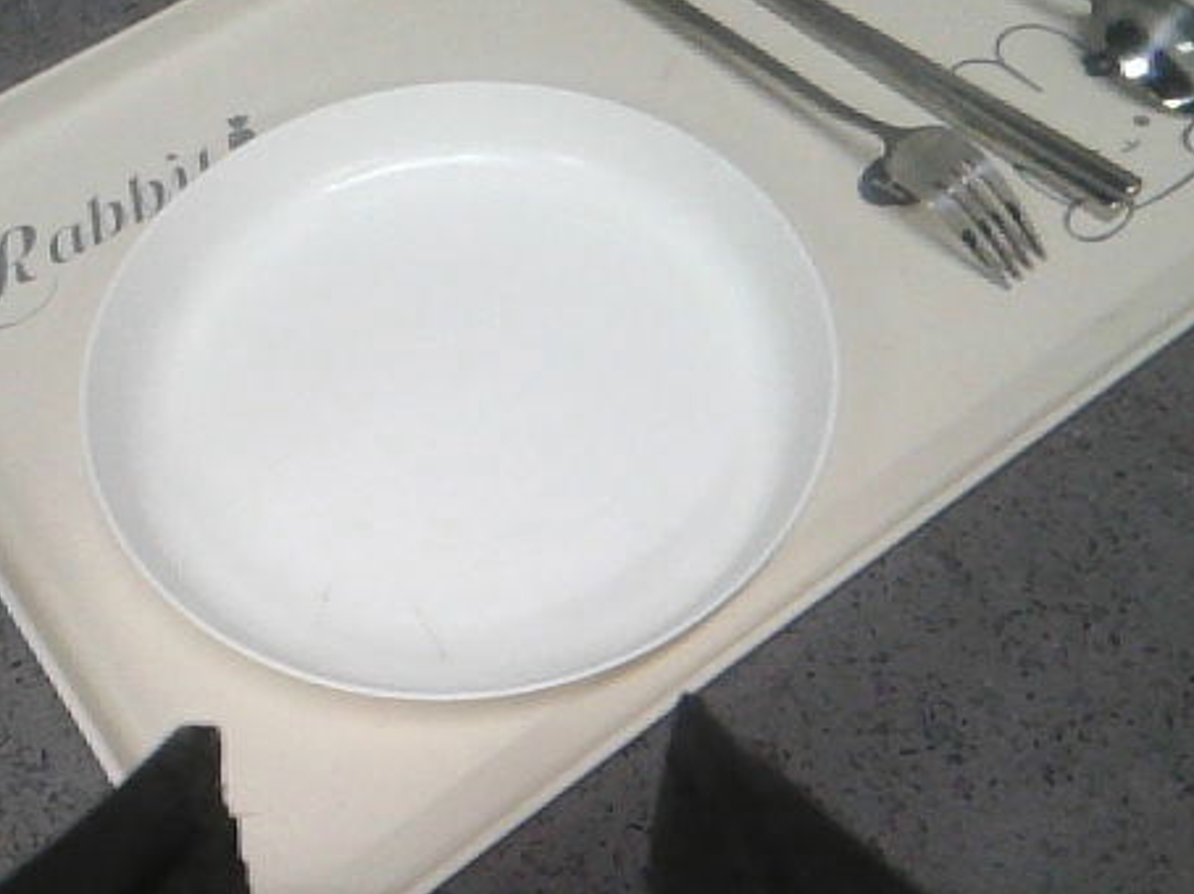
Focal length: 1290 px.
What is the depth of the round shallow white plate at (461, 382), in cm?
31.3
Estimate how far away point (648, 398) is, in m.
0.325
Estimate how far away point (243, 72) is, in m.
0.396
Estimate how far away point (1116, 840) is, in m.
0.265
